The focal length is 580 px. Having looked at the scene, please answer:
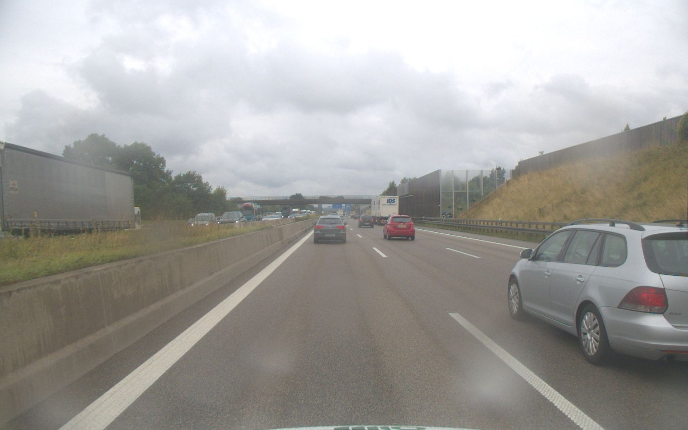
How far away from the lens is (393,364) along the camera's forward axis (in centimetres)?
606

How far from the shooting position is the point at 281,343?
6981 millimetres

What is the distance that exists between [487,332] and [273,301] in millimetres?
4013

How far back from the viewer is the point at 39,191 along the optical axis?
2272 cm

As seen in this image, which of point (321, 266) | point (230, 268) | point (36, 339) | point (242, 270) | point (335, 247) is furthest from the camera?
point (335, 247)

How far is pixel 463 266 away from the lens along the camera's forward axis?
57.0 ft

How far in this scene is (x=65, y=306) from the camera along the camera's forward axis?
5275mm

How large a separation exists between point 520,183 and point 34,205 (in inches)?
2302

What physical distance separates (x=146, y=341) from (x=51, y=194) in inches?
763

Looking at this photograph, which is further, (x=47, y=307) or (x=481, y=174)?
(x=481, y=174)

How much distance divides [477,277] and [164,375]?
987 cm

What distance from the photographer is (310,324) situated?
26.8 feet

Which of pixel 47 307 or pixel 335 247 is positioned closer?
pixel 47 307

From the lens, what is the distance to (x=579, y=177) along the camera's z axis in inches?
2078

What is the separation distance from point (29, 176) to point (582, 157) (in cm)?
5143

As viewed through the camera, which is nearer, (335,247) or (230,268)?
(230,268)

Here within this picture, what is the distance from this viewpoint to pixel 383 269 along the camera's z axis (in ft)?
53.3

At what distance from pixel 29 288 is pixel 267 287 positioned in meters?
7.46

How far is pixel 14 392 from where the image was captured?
4.26m

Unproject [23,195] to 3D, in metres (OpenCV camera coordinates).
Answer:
(-12.11, -0.57, 21.49)

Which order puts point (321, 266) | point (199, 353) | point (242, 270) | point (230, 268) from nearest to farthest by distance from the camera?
point (199, 353)
point (230, 268)
point (242, 270)
point (321, 266)

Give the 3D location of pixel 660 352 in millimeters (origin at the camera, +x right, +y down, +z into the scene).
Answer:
(2633, 1139, 4904)

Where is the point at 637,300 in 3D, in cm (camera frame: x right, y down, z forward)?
(264, 78, 531)
